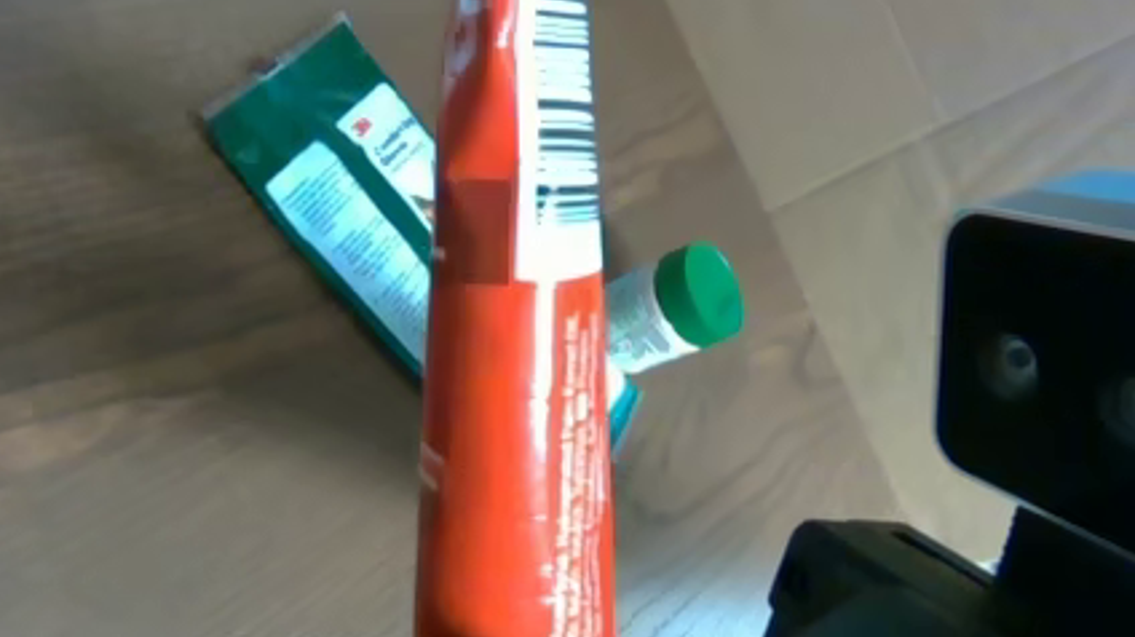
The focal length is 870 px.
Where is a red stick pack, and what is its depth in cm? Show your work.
Location: (517, 523)
Edge pixels: (423, 426), (605, 430)
Size in pixels = √((605 - 423)² + (430 - 426)²) = 182 px
Actual size ≈ 1.5 cm
Distance from the camera = focal length · actual size / size in pixels = 870 · 1.5 / 182 = 7.2 cm
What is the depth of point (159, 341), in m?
0.38
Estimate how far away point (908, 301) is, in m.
0.80
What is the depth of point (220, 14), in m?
0.45
